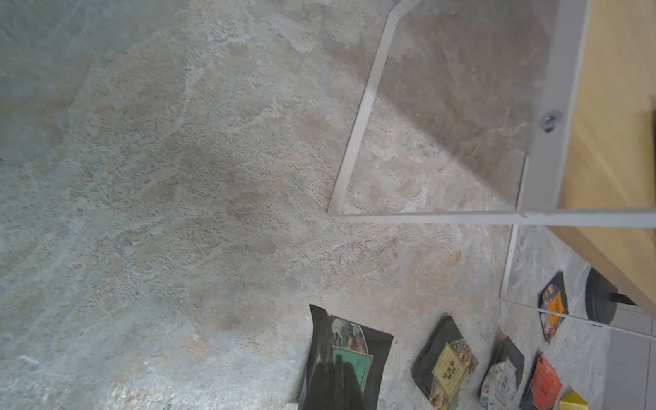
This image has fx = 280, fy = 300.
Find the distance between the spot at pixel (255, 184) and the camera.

20.4 cm

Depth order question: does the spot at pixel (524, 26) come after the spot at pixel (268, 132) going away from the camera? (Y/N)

Y

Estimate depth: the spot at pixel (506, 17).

36.9 cm

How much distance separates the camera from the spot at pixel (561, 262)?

43.8 cm

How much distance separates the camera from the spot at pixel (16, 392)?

14.1 cm

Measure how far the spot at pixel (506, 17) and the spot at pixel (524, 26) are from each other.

4.5 cm

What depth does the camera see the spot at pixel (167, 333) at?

17.3 cm

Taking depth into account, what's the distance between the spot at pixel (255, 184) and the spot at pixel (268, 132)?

3.9 cm

